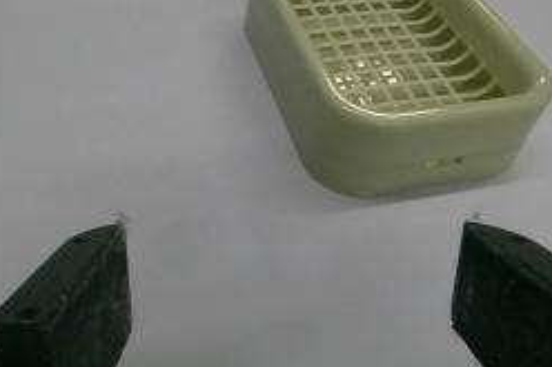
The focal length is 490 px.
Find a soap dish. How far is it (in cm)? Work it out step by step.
Position in the image: (395, 67)
Endpoints: (265, 78), (550, 78)
Size in pixels = 550 - 265 = 285 px
Real size ≈ 10.2 cm
Distance = focal length * real size / size in pixels = 490 * 10.2 / 285 = 17.5 cm
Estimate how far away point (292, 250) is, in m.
0.156
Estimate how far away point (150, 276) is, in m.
0.147
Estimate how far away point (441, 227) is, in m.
0.165
